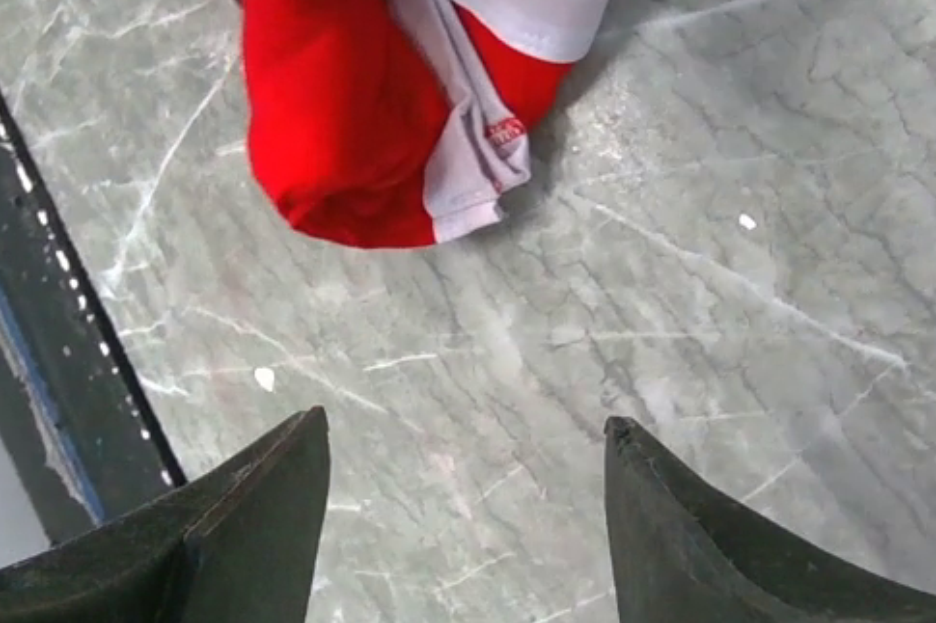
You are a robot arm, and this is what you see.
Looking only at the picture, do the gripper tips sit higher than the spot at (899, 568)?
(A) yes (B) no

A

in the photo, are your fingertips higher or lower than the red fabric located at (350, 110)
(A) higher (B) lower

B

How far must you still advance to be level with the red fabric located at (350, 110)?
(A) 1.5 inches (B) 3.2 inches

B

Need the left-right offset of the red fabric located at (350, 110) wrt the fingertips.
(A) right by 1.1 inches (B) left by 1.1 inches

B

